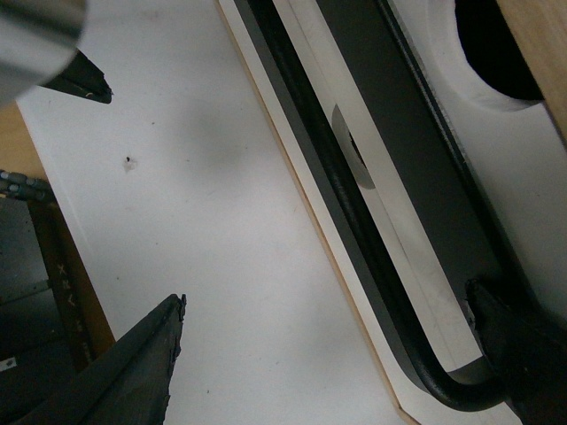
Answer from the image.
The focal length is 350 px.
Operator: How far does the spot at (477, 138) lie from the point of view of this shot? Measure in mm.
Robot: Approx. 88 mm.
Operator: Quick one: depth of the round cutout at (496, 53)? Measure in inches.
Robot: Approx. 3.1 in.
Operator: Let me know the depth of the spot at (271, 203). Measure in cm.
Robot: Approx. 26.3 cm.
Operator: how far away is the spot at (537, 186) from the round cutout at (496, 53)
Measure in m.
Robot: Approx. 0.031 m.
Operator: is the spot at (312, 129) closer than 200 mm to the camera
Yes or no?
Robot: Yes.
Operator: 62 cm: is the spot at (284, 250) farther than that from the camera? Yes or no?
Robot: No.
